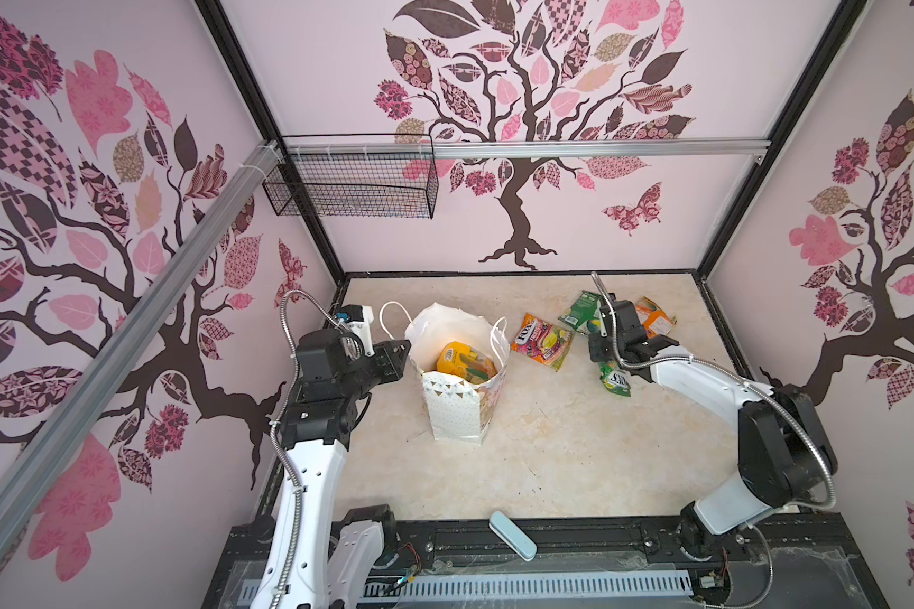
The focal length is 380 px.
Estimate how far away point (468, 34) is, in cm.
77.0
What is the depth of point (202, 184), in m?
0.71
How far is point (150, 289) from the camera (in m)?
0.59
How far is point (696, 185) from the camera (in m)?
1.08
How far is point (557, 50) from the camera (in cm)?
79.6
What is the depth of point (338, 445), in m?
0.49
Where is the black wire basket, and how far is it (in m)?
(398, 172), 0.956 m
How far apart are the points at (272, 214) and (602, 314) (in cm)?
76.4
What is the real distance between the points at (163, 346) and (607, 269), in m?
1.11
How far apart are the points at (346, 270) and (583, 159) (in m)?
0.82
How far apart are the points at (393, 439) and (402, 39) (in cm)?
86.3
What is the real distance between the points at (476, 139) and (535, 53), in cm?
22.7
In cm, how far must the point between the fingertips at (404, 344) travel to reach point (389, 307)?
8.9
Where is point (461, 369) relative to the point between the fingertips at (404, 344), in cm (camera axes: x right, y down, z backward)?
9.6, 6.9, -12.0
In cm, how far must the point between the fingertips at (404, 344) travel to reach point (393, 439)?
29.4
